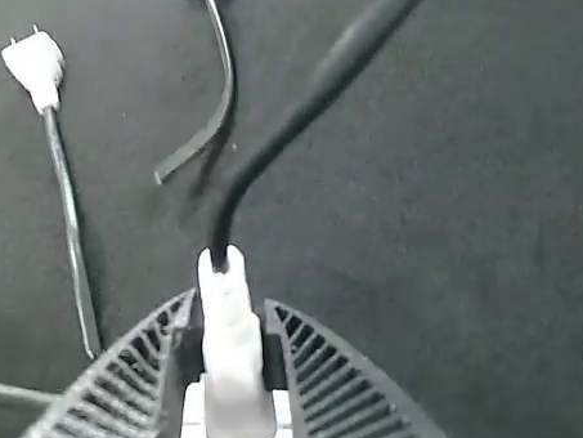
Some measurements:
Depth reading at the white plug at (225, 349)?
Around 11.7 cm.
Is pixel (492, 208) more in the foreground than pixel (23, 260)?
Yes.
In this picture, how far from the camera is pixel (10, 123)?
Around 26.0 cm.
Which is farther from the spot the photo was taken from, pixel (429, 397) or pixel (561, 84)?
Pixel (561, 84).
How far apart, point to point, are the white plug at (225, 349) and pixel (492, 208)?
Around 10.0 cm.
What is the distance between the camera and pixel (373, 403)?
Around 9.8 cm.
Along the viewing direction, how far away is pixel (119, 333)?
Around 18.1 cm.
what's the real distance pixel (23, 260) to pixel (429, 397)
Around 14.8 cm.
